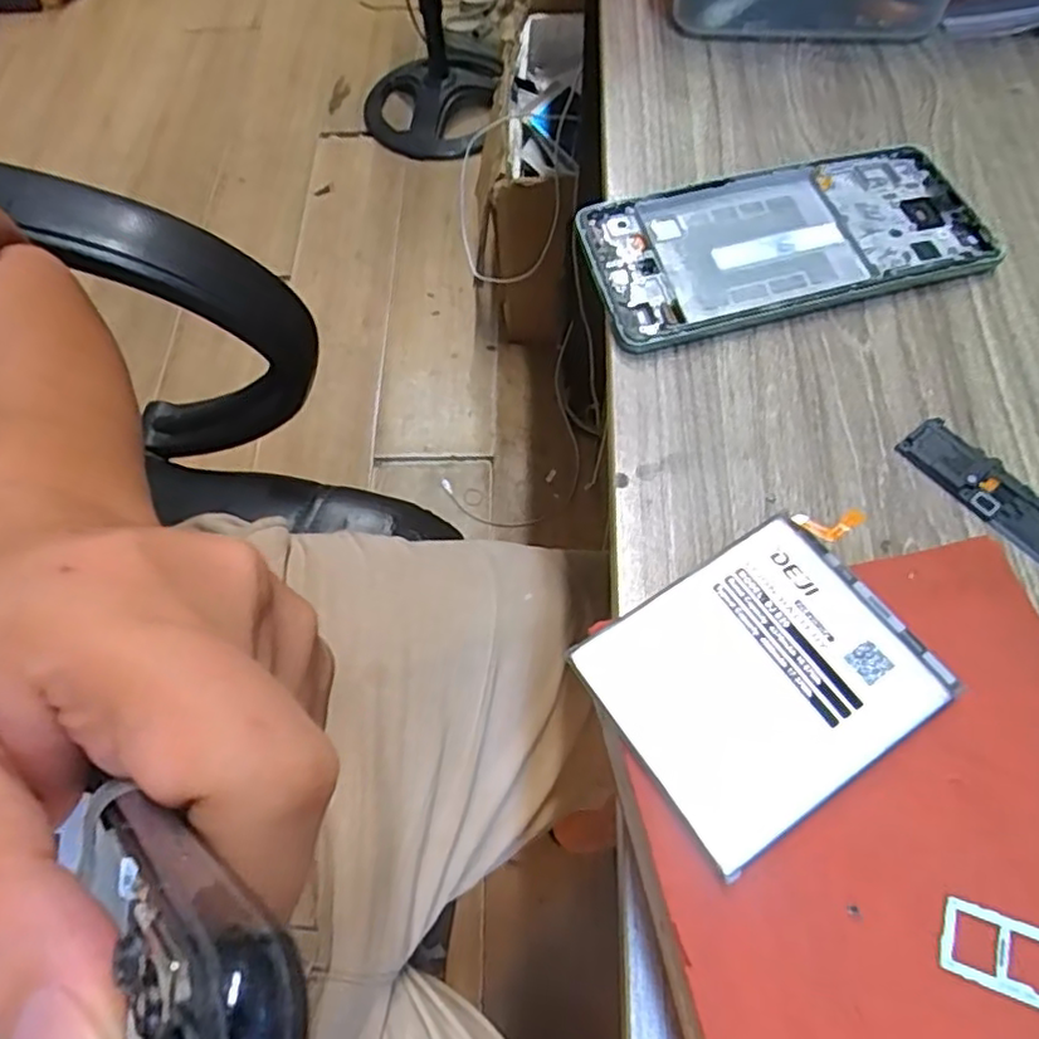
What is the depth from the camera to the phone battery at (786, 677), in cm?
17.7
